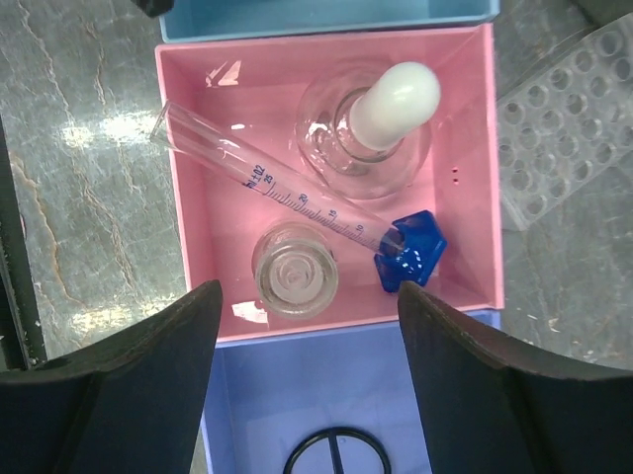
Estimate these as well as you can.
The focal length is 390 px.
Pick the one farther from the gripper's fingertips: the graduated cylinder or the purple bin at (258,395)?
the purple bin
Which side of the purple bin at (258,395) is the white stopper on in the image, left or right?
right
Tell me if the gripper is on the right or left side of the pink bin at (198,257) as shown in the photo.
right
From where the camera sits, is the purple bin at (258,395) farther or closer than the white stopper?
farther
Along the gripper's pointing axis, does a displacement of 10 cm bring the fingertips beyond the plane level with the pink bin at (198,257)?
yes
